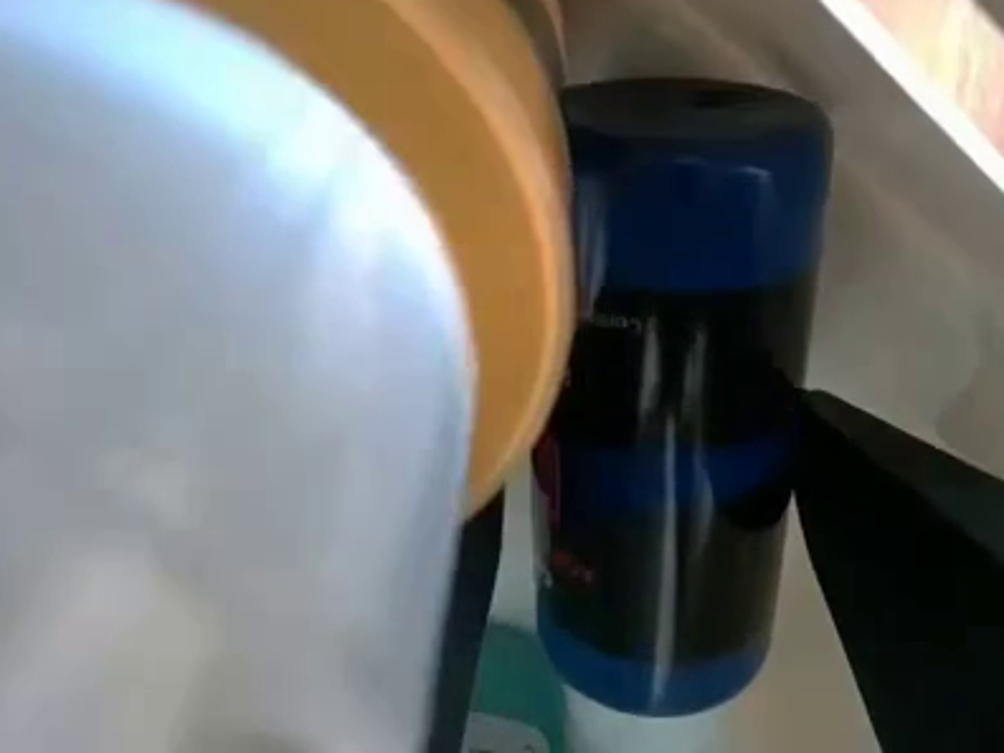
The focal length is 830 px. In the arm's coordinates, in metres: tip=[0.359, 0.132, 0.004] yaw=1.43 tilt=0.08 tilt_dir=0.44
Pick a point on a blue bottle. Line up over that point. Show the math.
Blue bottle: at (665, 389)
Where the gripper would land: (667, 429)
Gap right in the picture ≈ -0.004 m
Gap up in the picture ≈ 0.018 m
Picture right, in the arm's axes = (cos(yaw), sin(yaw)) = (cos(1.43), sin(1.43)) = (0.140, 0.990)
Picture up, in the arm's axes = (-sin(yaw), cos(yaw)) = (-0.990, 0.140)
Move = gap right × picture right + gap up × picture up = -0.004 × (0.140, 0.990) + 0.018 × (-0.990, 0.140) = (-0.018, -0.001) m
Target = tip + move = (0.359, 0.132) + (-0.018, -0.001) = (0.341, 0.131) m
Distance to move = √((-0.018)² + (-0.001)²) = 0.018 m
Lined up before moving (within 0.02 m)? 0.018 < 0.02, so yes
